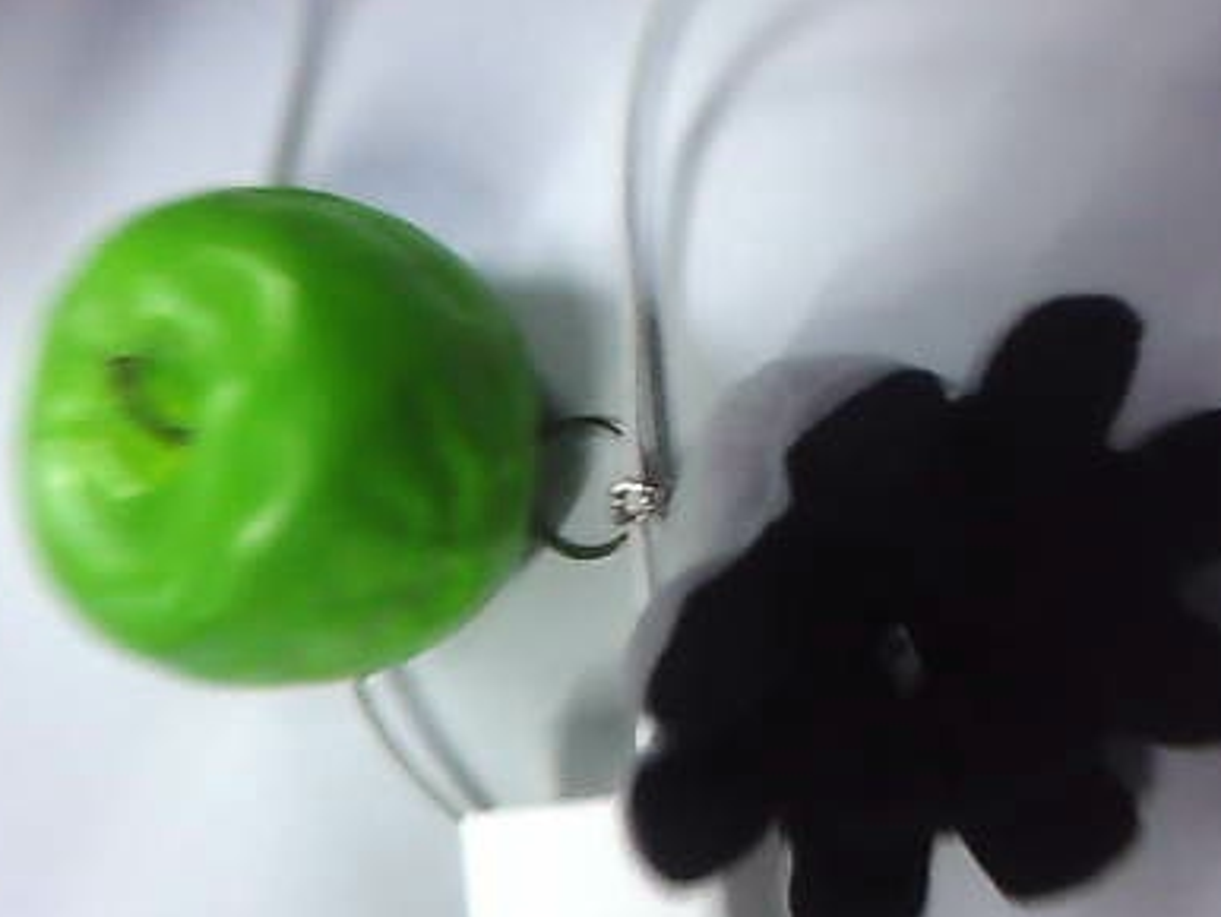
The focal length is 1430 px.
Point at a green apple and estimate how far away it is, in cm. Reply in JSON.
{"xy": [283, 403], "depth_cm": 19.5}
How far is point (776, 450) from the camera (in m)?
0.234
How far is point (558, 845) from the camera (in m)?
0.212
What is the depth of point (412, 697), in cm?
26.7
